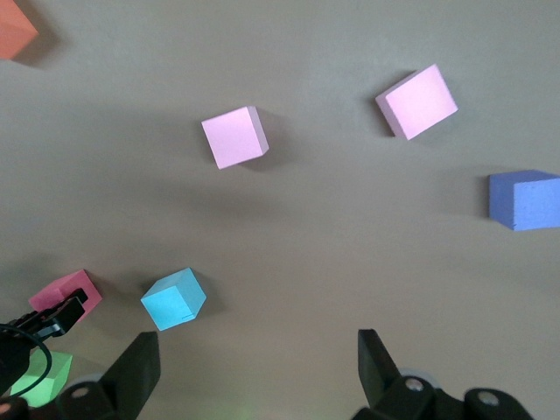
1. In relation to the light blue block at pixel 173,301, is the pink block at pixel 421,101 right or left in the image? Answer in JSON.
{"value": "right"}
2. Up or down in the image: which way must the pink block at pixel 421,101 move to reach the light blue block at pixel 173,301? Answer in JSON.
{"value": "down"}
